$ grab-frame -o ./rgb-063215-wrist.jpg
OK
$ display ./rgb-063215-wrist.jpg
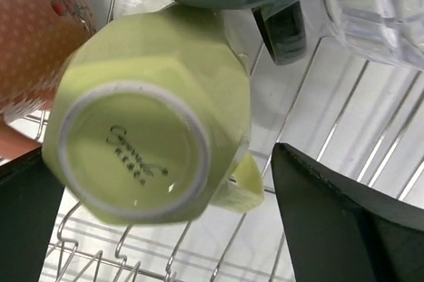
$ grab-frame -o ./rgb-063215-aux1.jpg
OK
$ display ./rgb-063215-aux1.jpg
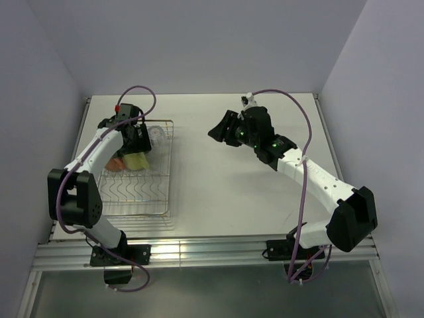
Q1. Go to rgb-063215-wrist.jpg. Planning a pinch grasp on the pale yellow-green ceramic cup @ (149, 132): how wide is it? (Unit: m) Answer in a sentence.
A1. It's about 0.065 meters across.

